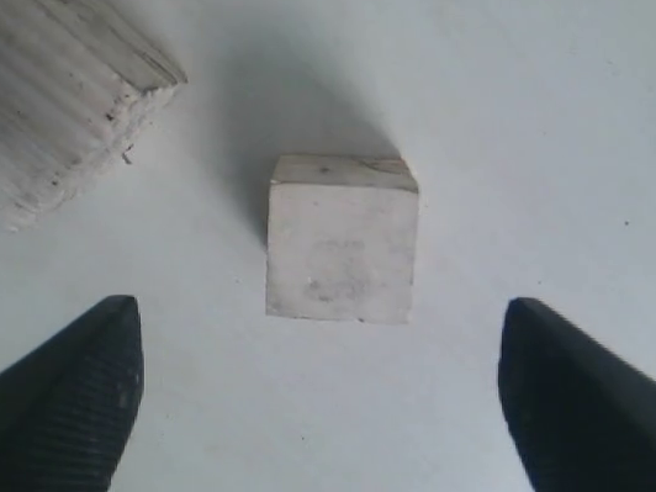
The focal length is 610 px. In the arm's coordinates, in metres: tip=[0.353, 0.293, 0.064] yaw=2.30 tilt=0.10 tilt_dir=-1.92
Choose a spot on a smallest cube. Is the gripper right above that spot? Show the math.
Smallest cube: at (342, 233)
Where the gripper would land: (322, 251)
Offset right in the image ~ 0.005 m
Offset up in the image ~ 0.004 m
Image right, in the arm's axes = (cos(yaw), sin(yaw)) = (cos(2.30), sin(2.30)) = (-0.666, 0.746)
Image up, in the arm's axes = (-sin(yaw), cos(yaw)) = (-0.746, -0.666)
Move = offset right * image right + offset up * image up = 0.005 * (-0.666, 0.746) + 0.004 * (-0.746, -0.666) = (-0.006, 0.001) m
New position = tip + move = (0.353, 0.293) + (-0.006, 0.001) = (0.347, 0.294) m
Length of the move = sqrt((-0.006)**2 + 0.001**2) = 0.006 m
Lined up (within 0.02 m)? 0.006 < 0.02, so yes
